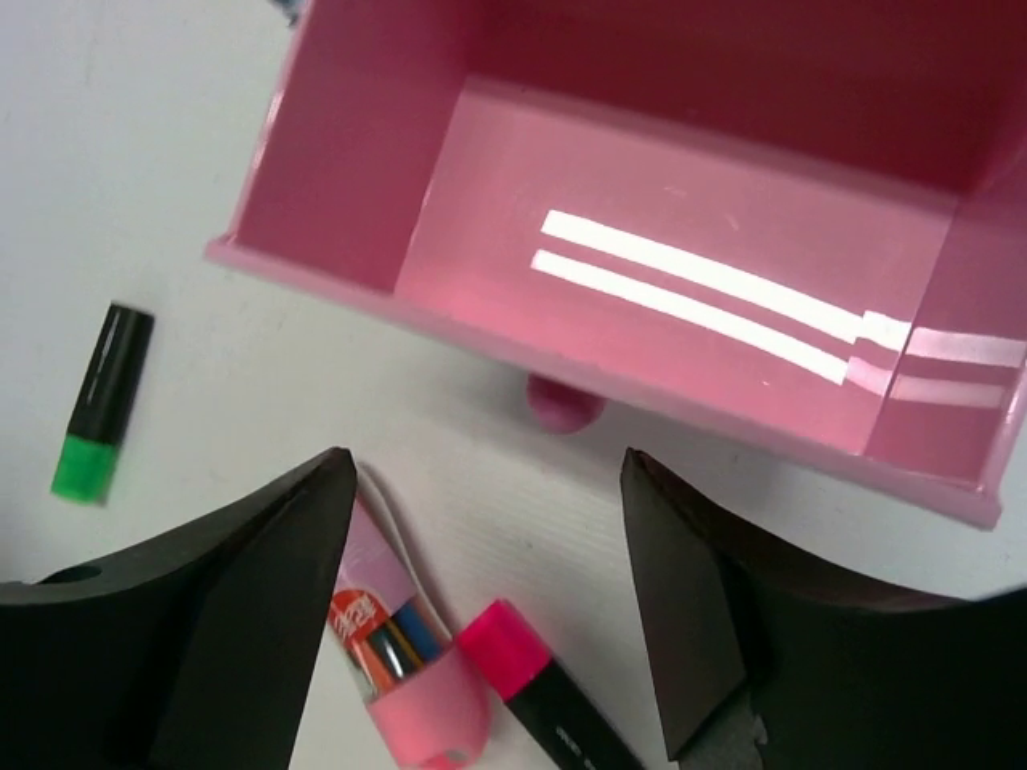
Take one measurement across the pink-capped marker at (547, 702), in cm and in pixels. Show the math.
Actual size ≈ 2.7 cm
Endpoints: (521, 724), (573, 681)
Size in pixels = sqrt((573 - 521)^2 + (724 - 681)^2) = 67 px
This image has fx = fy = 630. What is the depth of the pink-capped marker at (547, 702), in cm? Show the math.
Depth = focal length * actual size / size in pixels = 630 * 2.7 / 67 = 25.4 cm
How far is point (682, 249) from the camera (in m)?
0.174
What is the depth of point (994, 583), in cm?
21.7
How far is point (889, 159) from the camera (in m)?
0.158
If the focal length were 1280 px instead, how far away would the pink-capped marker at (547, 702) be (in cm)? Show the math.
Depth = focal length * actual size / size in pixels = 1280 * 2.7 / 67 = 51.6 cm
